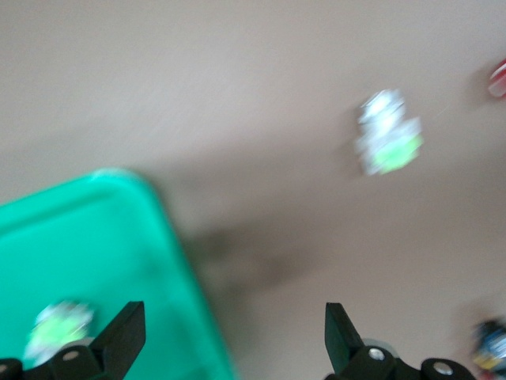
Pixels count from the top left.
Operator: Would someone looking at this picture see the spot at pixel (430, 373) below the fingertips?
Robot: yes
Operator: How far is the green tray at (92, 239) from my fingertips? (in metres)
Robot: ~0.174 m
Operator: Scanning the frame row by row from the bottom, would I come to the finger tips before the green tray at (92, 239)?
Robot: yes
